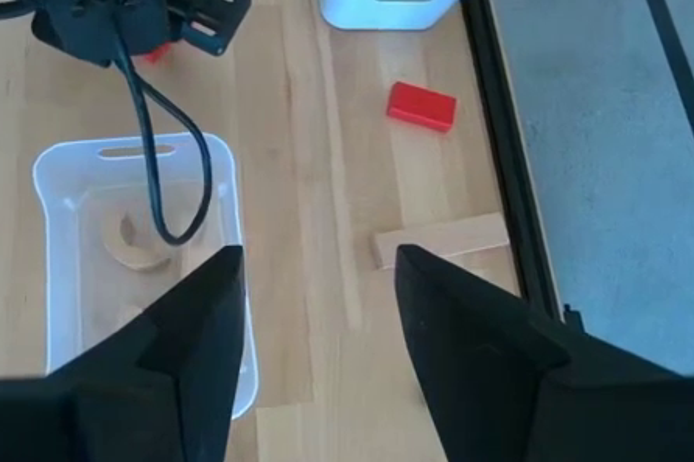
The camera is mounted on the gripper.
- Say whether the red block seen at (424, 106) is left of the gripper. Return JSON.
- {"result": false}
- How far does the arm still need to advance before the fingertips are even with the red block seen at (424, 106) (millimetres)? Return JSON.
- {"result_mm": 377}
